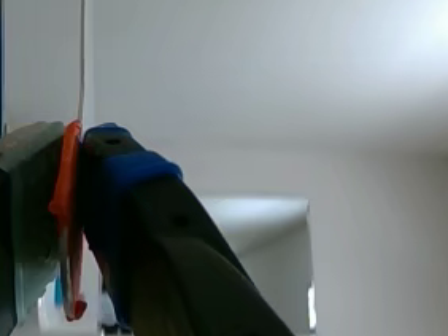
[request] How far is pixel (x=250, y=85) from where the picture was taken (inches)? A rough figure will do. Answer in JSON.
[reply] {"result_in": 86}
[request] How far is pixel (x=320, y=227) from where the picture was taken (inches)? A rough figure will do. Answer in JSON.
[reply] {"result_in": 109}
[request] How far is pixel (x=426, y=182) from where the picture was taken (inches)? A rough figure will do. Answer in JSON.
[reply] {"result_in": 114}
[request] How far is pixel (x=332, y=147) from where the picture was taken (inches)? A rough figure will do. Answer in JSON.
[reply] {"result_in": 110}
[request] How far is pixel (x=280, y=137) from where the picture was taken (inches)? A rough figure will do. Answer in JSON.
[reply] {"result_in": 106}
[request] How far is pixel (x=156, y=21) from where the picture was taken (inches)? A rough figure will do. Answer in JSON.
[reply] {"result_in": 70}
